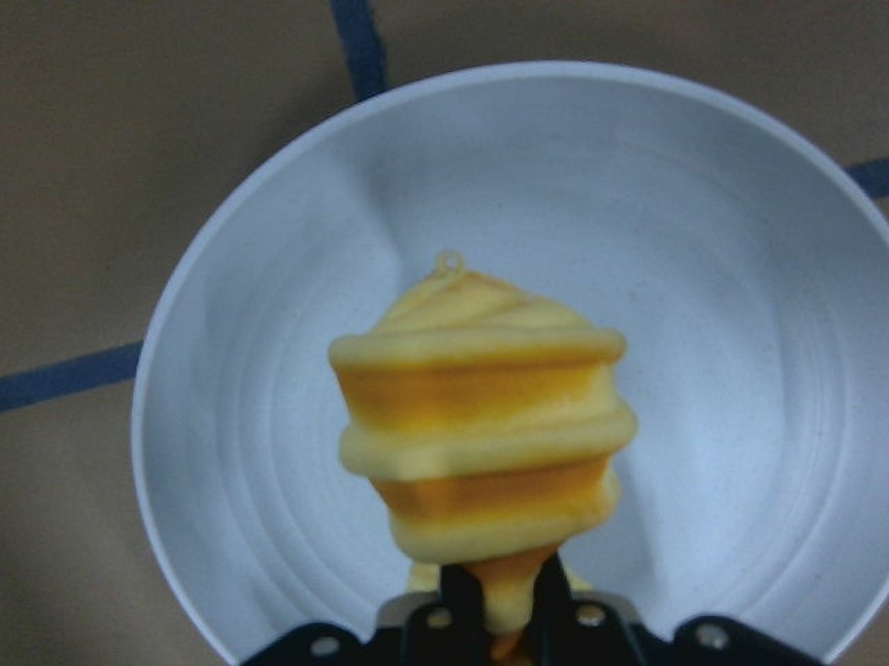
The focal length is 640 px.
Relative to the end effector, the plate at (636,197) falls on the right.
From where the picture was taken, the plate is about 0.16 metres away.
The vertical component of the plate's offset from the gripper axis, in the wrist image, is 0.09 metres up.
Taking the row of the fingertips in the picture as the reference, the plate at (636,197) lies above it.
